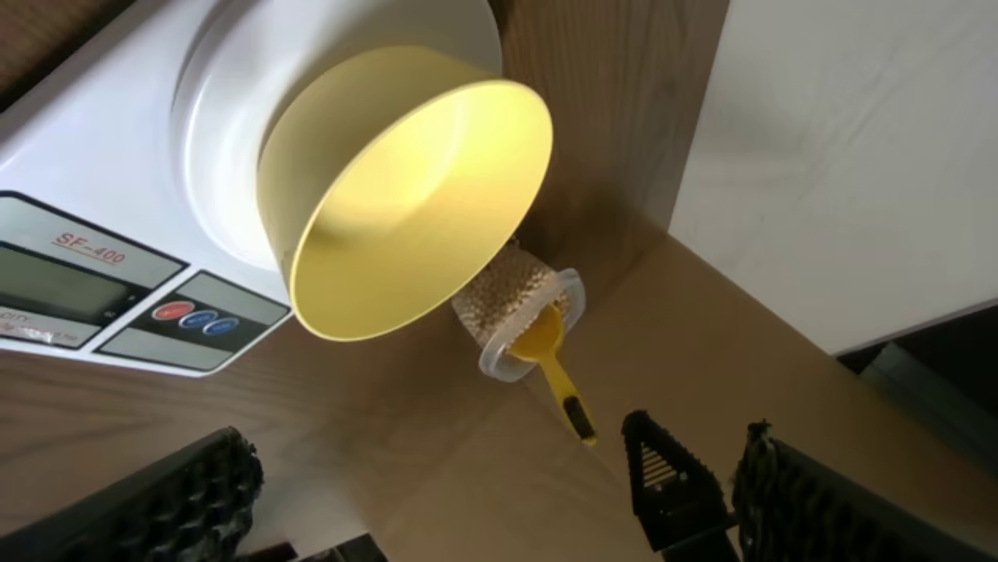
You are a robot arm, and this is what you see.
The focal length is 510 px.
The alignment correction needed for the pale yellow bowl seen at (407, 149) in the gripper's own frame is 4.0 cm left and 2.8 cm up.
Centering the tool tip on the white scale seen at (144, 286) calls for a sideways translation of 14.0 cm left.
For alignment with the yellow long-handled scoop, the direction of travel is right.
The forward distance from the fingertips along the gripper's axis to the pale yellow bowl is 14.7 cm.
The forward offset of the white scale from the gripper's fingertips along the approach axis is 10.5 cm.
